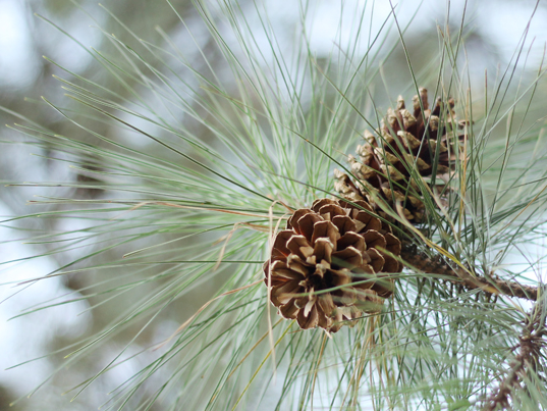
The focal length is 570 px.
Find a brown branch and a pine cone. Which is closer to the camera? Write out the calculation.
Brown branch: pixel (515, 366), depth ≈ 23.9 cm
Pine cone: pixel (331, 264), depth ≈ 27.2 cm
Comparison: 23.9 < 27.2
Closer to the camera: brown branch
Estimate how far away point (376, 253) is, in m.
0.279
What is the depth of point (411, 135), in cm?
29.9
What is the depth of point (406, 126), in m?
0.307
